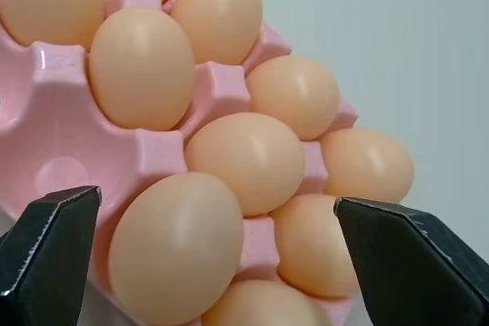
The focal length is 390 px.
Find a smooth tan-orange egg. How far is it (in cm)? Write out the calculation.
Location: (141, 67)
Endpoints: (138, 127), (146, 8)
Size in the image = sqrt((146 - 138)**2 + (127 - 8)**2) = 119 px
True size ~ 4.2 cm
Depth = focal length * true size / size in the image = 390 * 4.2 / 119 = 13.8 cm
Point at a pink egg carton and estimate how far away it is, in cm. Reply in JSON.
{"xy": [8, 110], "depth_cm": 14.0}
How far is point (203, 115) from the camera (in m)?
0.150
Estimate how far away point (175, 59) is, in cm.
13.4
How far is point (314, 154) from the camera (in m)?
0.160
